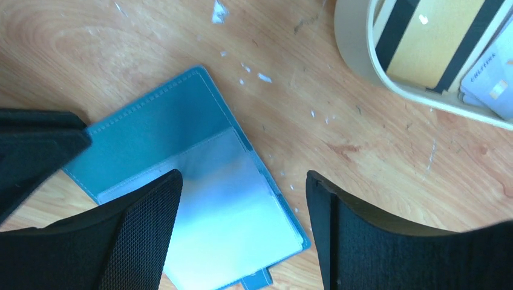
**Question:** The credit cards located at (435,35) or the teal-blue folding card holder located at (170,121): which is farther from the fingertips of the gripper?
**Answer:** the credit cards

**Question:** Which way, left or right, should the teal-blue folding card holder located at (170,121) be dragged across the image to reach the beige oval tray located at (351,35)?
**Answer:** right

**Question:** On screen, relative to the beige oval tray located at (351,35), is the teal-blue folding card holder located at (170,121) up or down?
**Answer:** down

